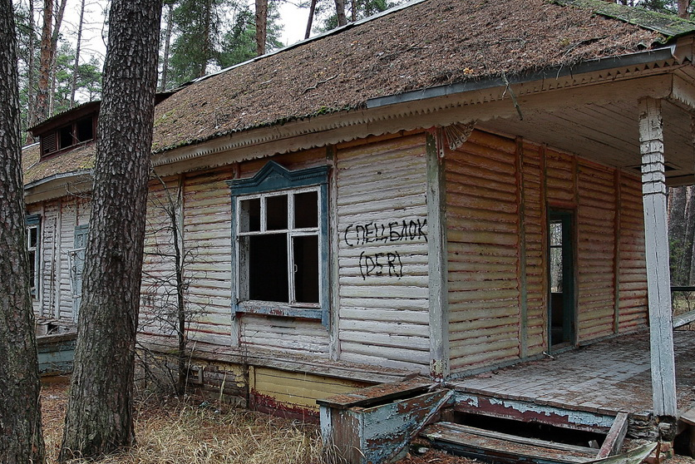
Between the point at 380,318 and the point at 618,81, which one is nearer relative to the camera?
the point at 618,81

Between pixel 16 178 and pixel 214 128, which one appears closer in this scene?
pixel 16 178

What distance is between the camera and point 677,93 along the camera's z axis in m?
4.90

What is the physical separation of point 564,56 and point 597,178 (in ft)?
16.6

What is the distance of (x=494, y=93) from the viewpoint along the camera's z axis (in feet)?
17.4

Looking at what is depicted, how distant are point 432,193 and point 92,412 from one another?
3.89m

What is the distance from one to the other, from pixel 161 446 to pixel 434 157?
3.89m

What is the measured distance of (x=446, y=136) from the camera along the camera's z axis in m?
5.98

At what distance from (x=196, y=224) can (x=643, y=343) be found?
7089mm

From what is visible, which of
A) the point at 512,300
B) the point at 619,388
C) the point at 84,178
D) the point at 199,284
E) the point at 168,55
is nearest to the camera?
the point at 619,388

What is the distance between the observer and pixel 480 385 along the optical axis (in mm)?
5763

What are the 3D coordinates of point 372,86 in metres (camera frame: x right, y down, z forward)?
(0.25, -1.57, 6.28)

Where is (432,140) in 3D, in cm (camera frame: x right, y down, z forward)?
(86, -93, 600)

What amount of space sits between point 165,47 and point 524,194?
22.5 meters

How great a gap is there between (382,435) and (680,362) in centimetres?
447

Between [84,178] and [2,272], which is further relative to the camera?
[84,178]

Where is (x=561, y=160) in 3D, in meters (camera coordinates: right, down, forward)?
(2.97, -0.98, 8.33)

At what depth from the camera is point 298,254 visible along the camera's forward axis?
34.6 ft

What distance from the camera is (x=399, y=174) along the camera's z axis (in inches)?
246

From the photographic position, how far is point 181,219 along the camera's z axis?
855 centimetres

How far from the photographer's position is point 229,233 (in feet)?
25.6

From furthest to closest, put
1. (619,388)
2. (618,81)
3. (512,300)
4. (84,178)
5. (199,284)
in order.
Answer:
1. (84,178)
2. (199,284)
3. (512,300)
4. (619,388)
5. (618,81)

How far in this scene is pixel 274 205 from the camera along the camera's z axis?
933cm
